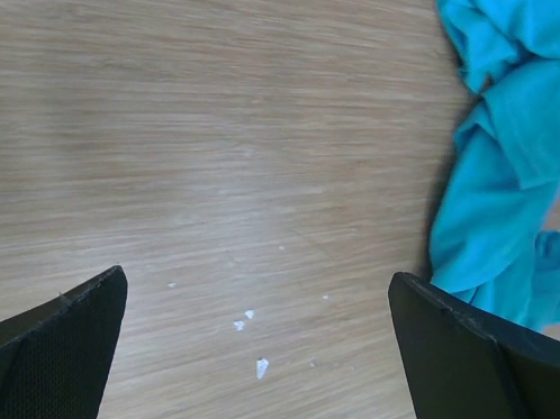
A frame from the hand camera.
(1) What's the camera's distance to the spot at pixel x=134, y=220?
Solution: Around 10.1 inches
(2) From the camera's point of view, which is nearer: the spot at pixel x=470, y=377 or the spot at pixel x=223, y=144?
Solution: The spot at pixel x=470, y=377
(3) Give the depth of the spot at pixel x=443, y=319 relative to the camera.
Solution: Around 4.1 inches
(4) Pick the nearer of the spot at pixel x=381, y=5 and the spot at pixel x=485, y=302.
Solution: The spot at pixel x=381, y=5
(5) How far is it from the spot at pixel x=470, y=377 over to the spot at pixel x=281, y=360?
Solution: Around 9.9 inches
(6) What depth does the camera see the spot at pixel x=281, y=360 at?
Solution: Around 12.9 inches
